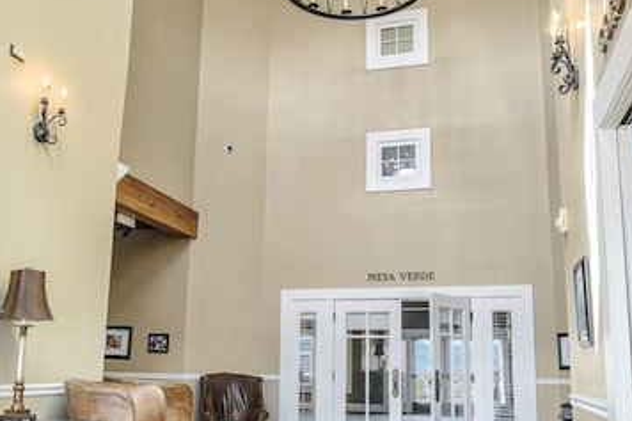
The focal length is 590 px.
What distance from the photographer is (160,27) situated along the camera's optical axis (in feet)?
23.3

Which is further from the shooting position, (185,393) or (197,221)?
(197,221)

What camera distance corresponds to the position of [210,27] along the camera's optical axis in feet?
26.8

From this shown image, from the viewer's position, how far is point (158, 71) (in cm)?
702

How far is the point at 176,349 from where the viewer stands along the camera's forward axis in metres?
7.12

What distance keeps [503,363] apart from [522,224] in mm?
1687

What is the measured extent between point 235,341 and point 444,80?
14.2ft

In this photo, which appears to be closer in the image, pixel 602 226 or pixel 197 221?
pixel 602 226

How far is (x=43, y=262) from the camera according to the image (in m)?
3.47

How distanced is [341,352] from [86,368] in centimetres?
415

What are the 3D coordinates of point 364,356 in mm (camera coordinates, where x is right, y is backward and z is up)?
(620, -7343, -1854)

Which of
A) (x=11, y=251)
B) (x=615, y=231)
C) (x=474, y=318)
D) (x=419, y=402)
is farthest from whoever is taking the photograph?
(x=419, y=402)

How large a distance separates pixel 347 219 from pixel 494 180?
6.23ft

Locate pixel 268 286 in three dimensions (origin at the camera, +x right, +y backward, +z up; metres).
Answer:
(-0.62, -7.75, -1.02)

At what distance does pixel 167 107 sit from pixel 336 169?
229 cm

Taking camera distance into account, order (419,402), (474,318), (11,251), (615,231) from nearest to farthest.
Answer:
1. (615,231)
2. (11,251)
3. (474,318)
4. (419,402)

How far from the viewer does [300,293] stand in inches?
300

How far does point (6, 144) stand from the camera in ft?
10.7

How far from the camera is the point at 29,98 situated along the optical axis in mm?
3453

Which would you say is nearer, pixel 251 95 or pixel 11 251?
pixel 11 251

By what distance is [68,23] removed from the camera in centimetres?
387

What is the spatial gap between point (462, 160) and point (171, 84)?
3706mm

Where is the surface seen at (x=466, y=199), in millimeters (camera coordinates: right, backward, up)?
(1867, -7406, 116)
